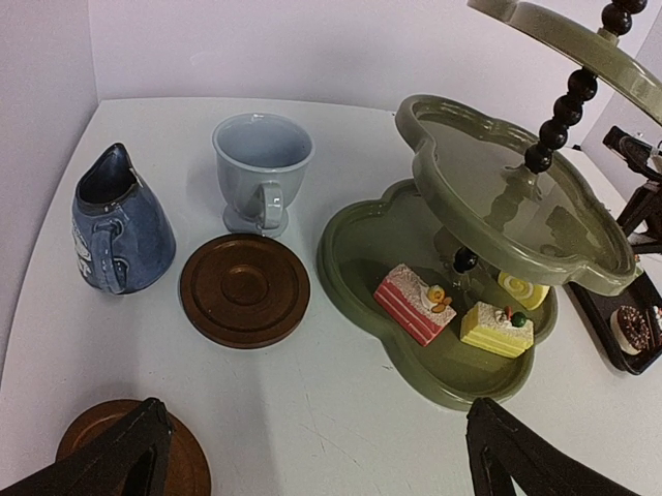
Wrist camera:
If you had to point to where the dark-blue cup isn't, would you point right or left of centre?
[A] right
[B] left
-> [A] right
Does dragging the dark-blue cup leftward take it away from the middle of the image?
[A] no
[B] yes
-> [B] yes
